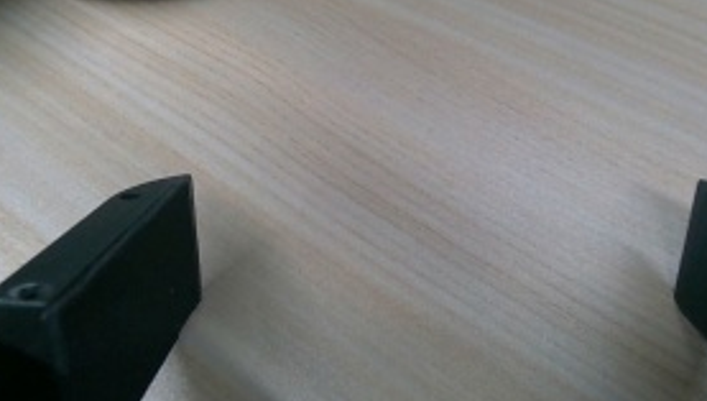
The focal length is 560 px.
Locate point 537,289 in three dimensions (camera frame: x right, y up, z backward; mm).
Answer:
(34, -16, -101)

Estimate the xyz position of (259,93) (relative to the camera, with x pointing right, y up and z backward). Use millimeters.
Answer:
(-20, 23, -121)

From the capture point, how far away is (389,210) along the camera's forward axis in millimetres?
108

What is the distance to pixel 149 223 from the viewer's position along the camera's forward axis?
0.073 metres

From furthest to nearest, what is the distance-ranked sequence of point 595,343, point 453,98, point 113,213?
point 453,98
point 595,343
point 113,213

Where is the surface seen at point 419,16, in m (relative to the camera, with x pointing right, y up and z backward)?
(0.016, 0.043, -0.128)

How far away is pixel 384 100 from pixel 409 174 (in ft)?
0.061

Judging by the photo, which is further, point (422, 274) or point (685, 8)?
point (685, 8)

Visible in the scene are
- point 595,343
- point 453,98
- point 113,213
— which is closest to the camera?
point 113,213

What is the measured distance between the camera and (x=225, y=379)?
0.098 m

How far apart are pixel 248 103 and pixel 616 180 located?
0.078 meters

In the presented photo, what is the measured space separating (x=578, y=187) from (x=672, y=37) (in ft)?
0.156

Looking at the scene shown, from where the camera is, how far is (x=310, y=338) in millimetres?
100

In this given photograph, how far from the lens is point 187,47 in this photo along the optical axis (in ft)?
0.417

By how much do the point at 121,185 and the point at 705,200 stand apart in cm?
10.4

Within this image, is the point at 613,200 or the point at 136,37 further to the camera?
the point at 136,37

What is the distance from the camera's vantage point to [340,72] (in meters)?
0.122

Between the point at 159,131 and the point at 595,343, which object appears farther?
the point at 159,131

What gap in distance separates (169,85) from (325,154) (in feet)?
0.128

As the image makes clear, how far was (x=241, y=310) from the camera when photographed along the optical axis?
0.335 ft

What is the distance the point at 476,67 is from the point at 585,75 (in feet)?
0.080

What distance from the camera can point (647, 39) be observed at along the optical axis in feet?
0.400

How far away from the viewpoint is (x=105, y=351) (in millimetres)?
65
